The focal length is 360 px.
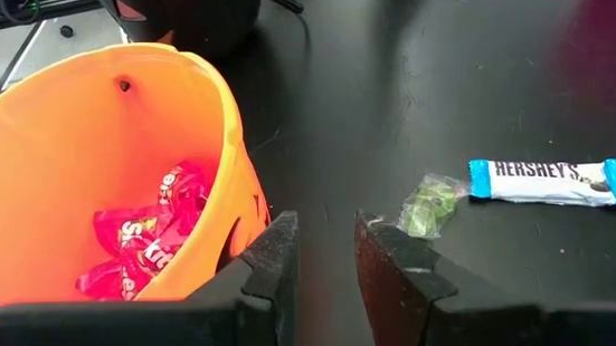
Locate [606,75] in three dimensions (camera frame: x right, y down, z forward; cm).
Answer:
(24.0, -7.9, 30.2)

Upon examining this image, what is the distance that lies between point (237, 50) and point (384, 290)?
371 mm

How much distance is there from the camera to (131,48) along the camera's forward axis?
210 millimetres

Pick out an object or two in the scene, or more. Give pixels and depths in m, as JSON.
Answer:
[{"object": "small green sweet", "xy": [429, 207], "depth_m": 0.256}, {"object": "blue bar", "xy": [543, 181], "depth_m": 0.255}]

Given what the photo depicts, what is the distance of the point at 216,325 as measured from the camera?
3.4 cm

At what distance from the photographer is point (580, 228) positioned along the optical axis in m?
0.24

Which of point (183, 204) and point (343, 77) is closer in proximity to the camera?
point (183, 204)

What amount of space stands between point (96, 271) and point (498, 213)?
0.29 m

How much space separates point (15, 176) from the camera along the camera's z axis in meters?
0.21

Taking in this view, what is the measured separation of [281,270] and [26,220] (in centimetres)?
23.4

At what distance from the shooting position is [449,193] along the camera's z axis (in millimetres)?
261

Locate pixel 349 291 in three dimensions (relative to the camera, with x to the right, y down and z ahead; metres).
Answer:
(0.027, 0.078, 0.241)

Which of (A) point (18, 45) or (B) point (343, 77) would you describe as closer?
(B) point (343, 77)

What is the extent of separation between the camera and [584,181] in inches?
9.85

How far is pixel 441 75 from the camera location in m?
0.33

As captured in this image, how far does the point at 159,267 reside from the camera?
0.23 m

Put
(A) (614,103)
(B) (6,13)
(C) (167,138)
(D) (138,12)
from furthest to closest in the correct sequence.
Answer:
(B) (6,13)
(D) (138,12)
(A) (614,103)
(C) (167,138)

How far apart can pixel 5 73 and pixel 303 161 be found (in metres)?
2.46
